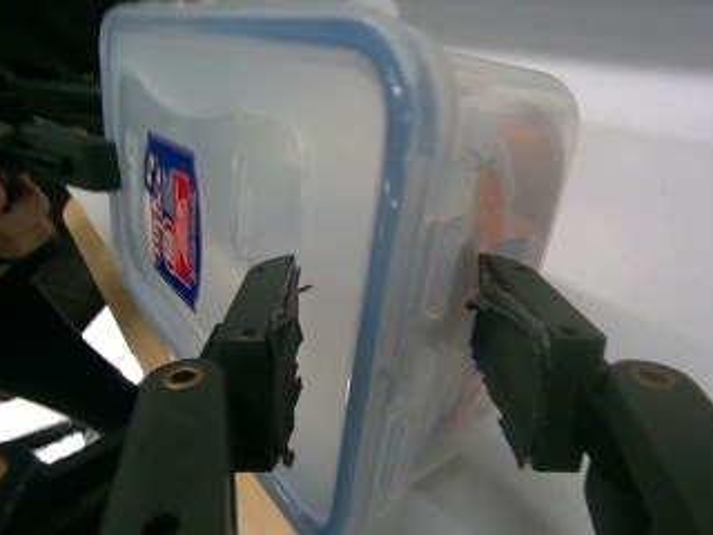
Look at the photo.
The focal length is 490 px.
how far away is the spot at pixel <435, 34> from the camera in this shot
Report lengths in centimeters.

Approximately 29.1 cm

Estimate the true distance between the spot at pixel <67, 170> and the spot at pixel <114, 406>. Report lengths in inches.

Approximately 14.2 in

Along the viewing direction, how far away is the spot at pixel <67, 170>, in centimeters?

Approximately 21.4 cm

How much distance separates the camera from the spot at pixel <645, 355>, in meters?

Approximately 0.153 m

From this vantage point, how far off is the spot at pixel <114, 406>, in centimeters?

Approximately 49.5 cm

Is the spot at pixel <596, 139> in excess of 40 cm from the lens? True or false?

False

